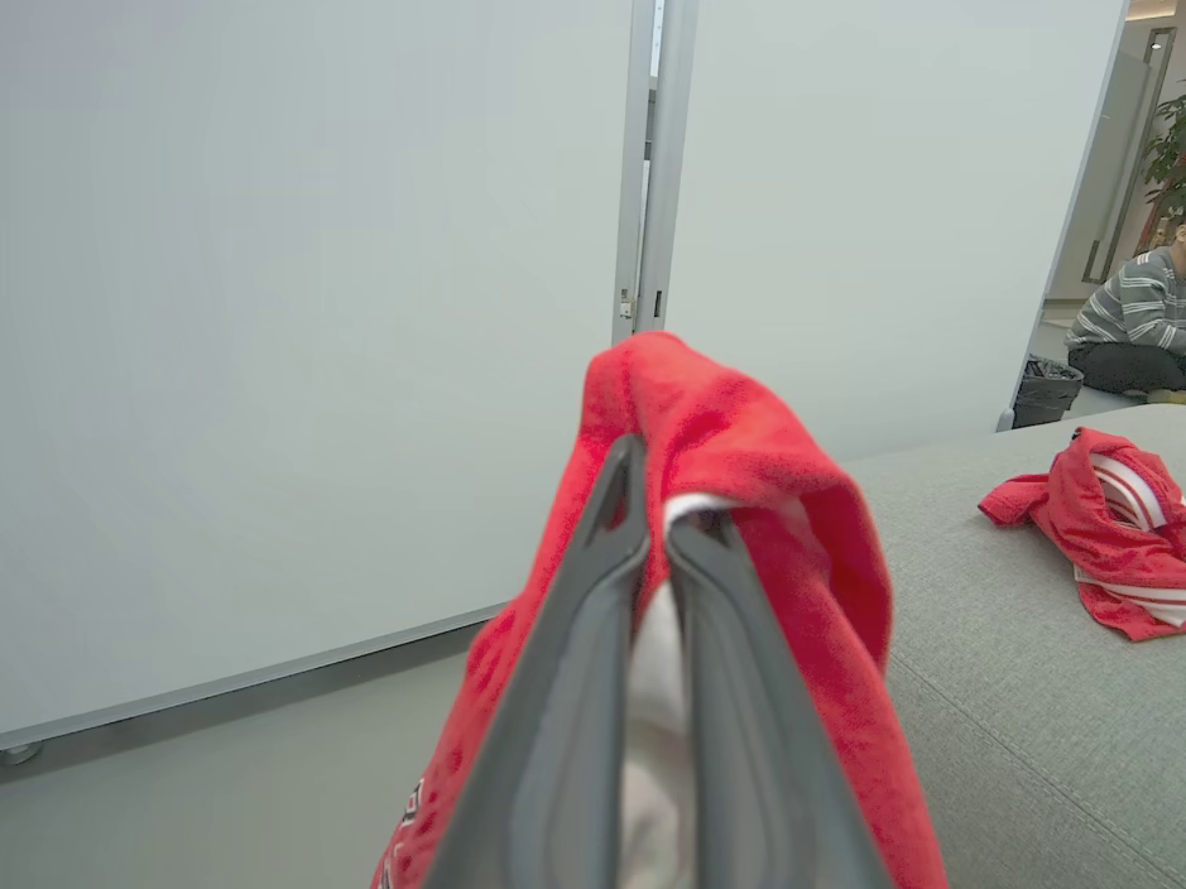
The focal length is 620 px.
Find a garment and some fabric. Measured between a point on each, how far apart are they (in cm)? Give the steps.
Garment: at (1150, 310), depth ≈ 222.9 cm
Fabric: at (1122, 366), depth ≈ 230.0 cm
Gap across the image ≈ 21.2 cm
Depth gap = 230.0 - 222.9 = 7.1 cm
Straight-line distance = sqrt(gap across the image^2 + depth gap^2) = sqrt(21.2^2 + 7.1^2) = 22.4 cm
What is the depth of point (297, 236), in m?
0.572
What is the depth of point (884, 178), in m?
0.931
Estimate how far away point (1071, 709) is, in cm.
37.5
